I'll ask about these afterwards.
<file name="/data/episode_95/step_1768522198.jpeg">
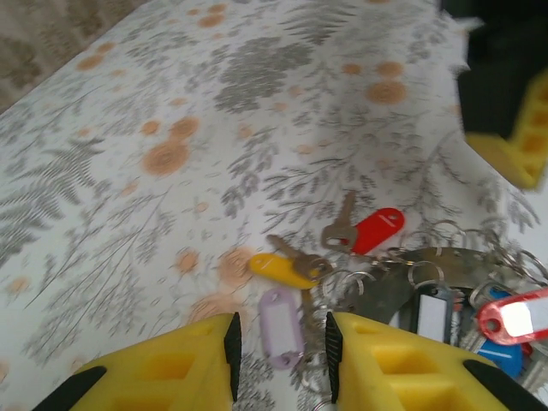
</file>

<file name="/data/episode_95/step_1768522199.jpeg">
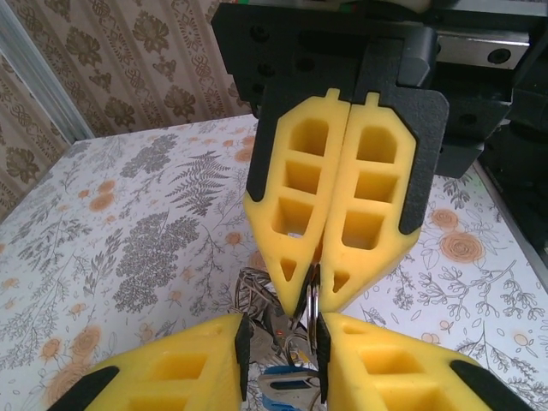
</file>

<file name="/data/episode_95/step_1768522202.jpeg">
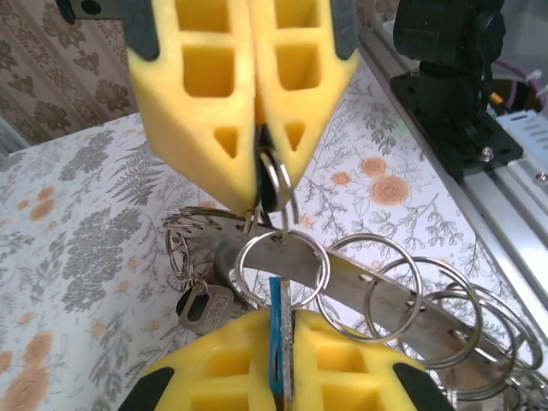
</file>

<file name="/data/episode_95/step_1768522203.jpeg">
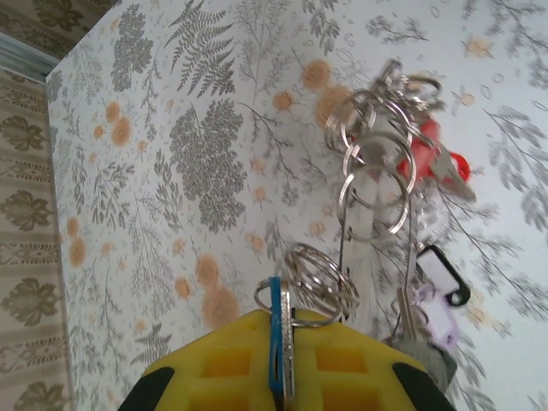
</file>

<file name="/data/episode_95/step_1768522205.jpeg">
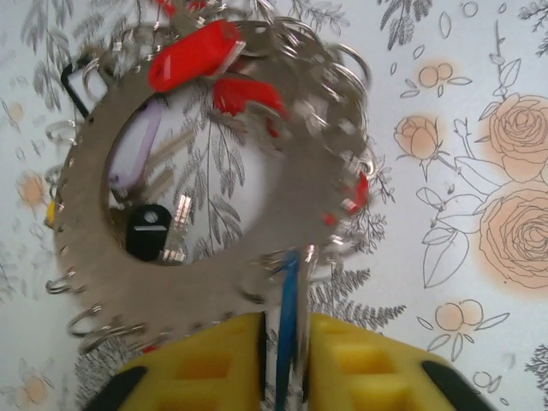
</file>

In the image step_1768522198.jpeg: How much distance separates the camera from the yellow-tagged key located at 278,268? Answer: approx. 21.6 centimetres
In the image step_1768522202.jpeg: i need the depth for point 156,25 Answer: approx. 6.4 centimetres
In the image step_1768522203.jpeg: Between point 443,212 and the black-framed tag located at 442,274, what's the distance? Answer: approx. 4.5 centimetres
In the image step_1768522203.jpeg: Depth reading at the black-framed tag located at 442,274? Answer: approx. 23.1 centimetres
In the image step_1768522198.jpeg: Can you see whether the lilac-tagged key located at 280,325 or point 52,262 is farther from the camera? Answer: point 52,262
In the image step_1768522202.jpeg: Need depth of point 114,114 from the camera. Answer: approx. 69.4 centimetres
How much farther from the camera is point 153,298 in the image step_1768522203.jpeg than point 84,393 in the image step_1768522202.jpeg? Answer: 8.9 centimetres
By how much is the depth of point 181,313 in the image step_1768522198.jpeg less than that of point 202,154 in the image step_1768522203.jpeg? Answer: 15.2 centimetres
